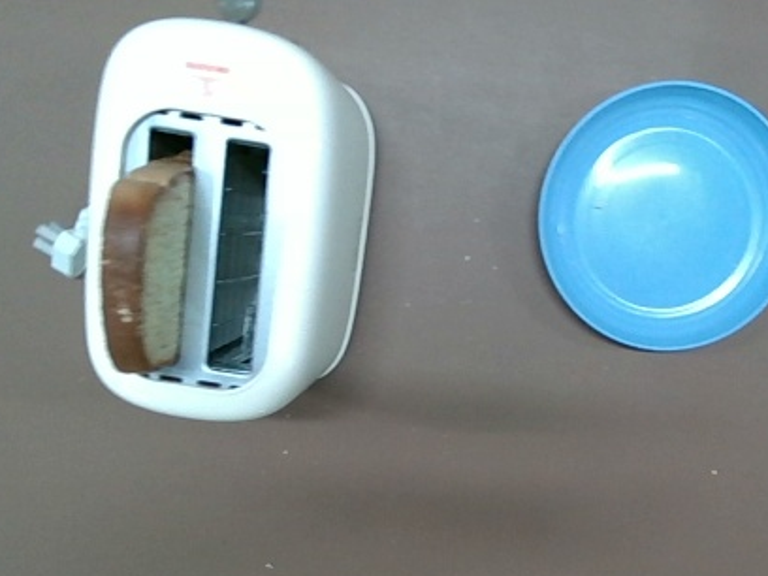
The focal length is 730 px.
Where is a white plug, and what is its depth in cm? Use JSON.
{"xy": [63, 245], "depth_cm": 52.8}
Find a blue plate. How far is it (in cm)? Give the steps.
Pixel: (672, 208)
Edges: (671, 81), (671, 349)
Span in the image = 349 - 81 = 268 px
Actual span ≈ 19.8 cm
Distance = focal length × actual span / span in the image = 730 × 19.8 / 268 = 53.9 cm
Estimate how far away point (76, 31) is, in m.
0.525
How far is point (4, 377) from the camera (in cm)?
57.1
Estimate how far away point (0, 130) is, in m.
0.536
